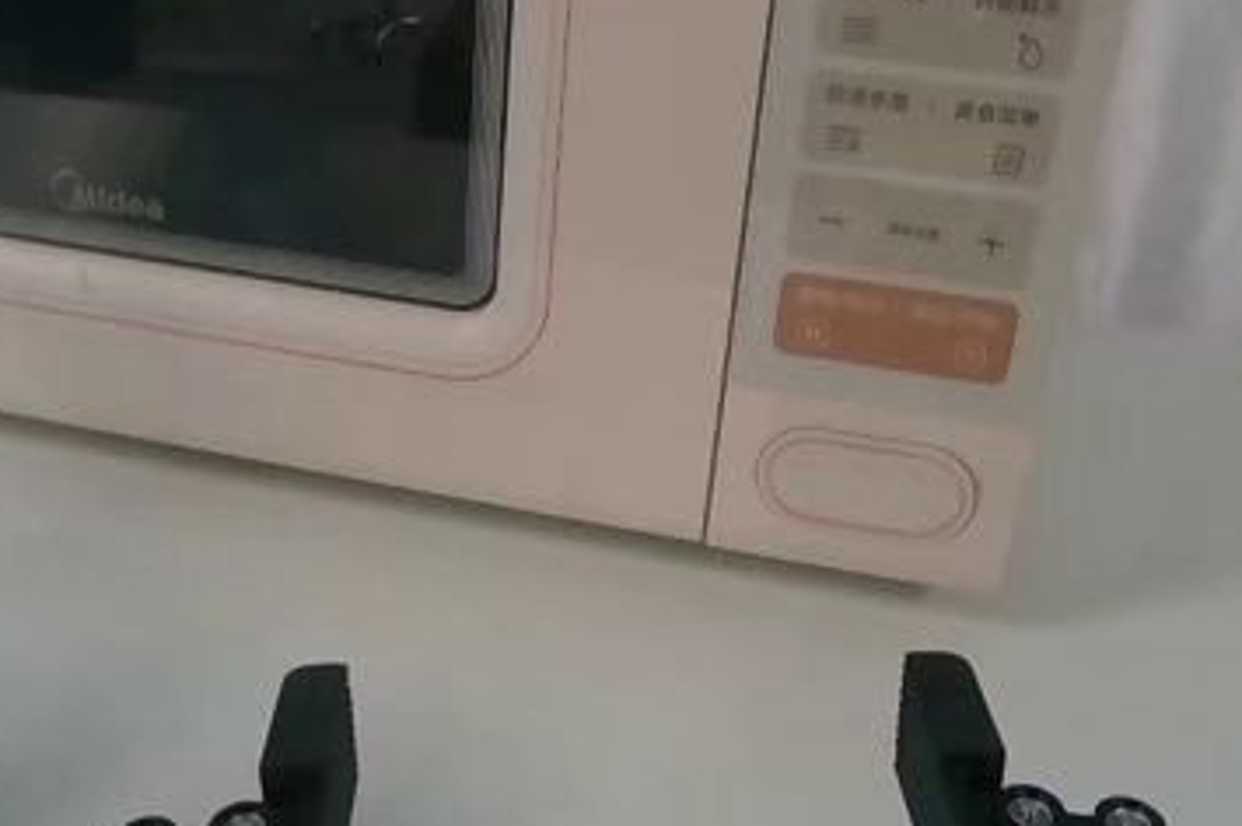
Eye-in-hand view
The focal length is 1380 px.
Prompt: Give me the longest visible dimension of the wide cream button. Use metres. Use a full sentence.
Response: Based on the photo, the length of the wide cream button is estimated at 0.057 m.

